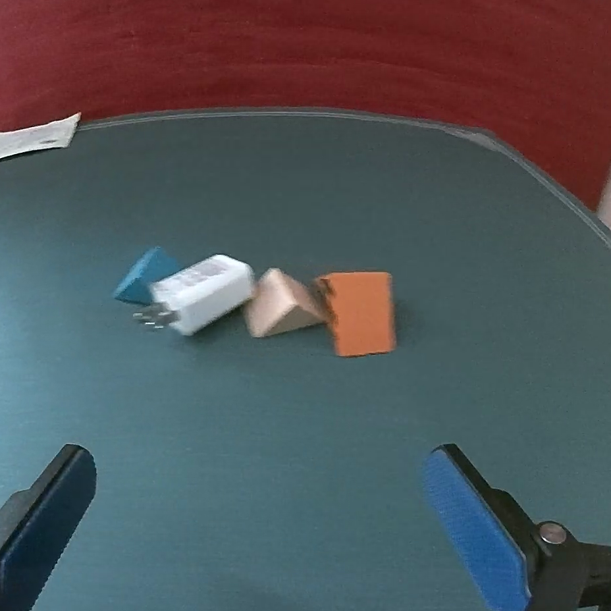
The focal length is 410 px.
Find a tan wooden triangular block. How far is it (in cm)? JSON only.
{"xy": [281, 303], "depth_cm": 21.0}
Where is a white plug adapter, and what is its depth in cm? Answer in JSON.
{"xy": [202, 293], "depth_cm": 19.9}
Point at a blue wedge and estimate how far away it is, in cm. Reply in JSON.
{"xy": [146, 276], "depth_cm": 22.1}
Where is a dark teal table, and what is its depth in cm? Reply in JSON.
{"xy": [261, 184], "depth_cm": 34.7}
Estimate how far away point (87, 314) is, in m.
0.223
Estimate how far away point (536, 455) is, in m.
0.163
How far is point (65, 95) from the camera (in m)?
0.482
